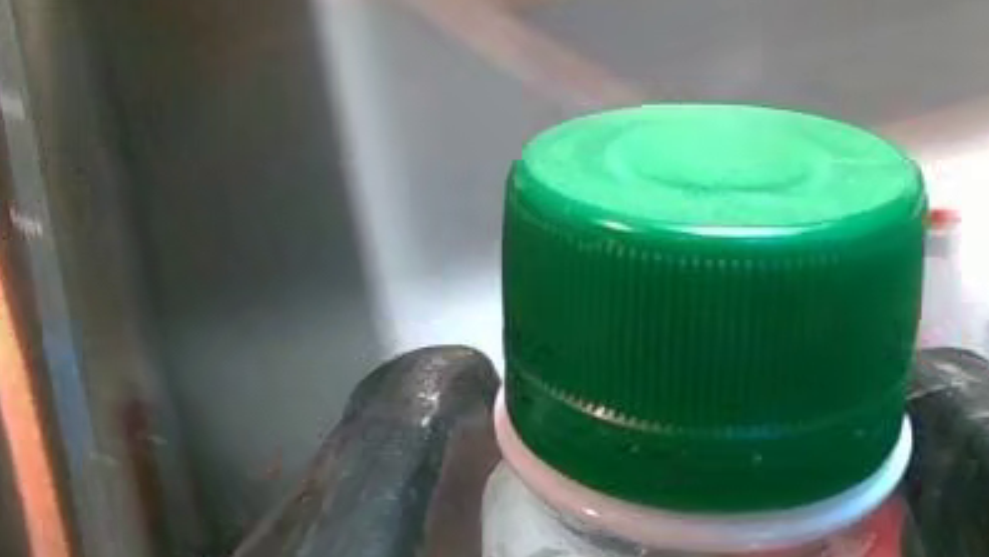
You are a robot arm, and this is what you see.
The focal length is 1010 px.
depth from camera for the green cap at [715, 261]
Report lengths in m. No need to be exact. 0.06
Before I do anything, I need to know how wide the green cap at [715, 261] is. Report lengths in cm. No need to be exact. 3
